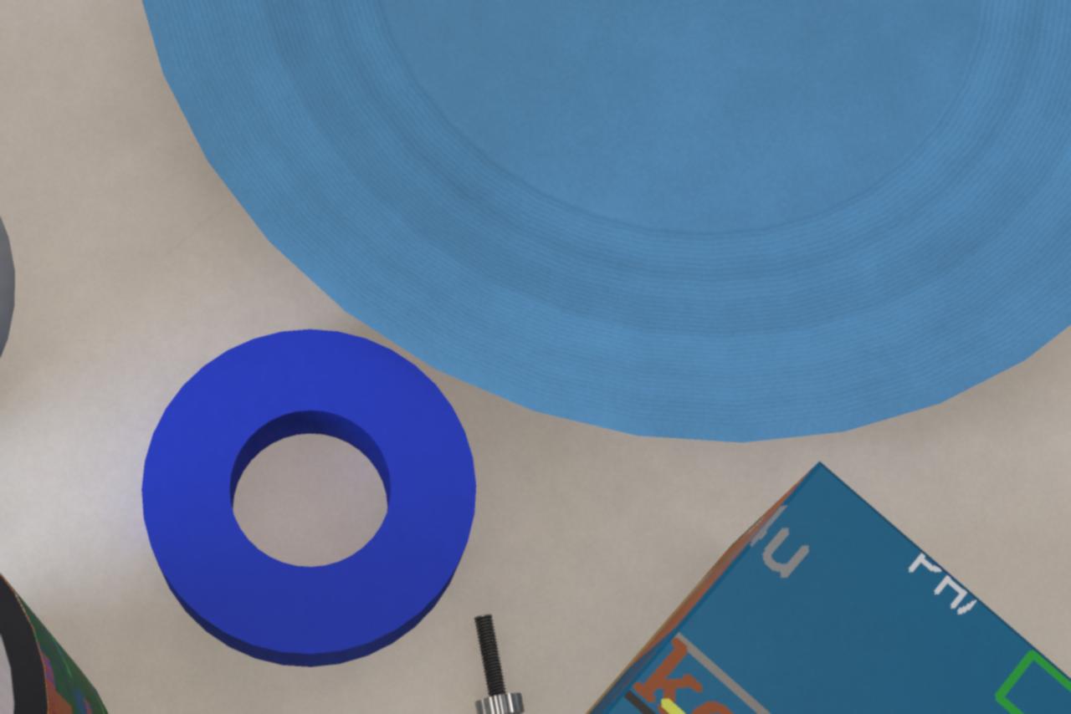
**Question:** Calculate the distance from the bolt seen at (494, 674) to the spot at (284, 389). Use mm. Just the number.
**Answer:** 72

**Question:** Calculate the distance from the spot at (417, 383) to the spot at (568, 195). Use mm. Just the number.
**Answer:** 61

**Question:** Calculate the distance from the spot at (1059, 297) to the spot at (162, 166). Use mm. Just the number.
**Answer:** 196

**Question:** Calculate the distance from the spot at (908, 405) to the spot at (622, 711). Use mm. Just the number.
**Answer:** 113

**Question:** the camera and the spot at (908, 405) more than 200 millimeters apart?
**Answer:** Yes

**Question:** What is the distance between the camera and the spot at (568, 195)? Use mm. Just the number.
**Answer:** 429

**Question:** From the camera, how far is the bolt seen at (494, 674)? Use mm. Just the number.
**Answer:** 395

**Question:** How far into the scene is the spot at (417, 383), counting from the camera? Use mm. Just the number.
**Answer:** 398

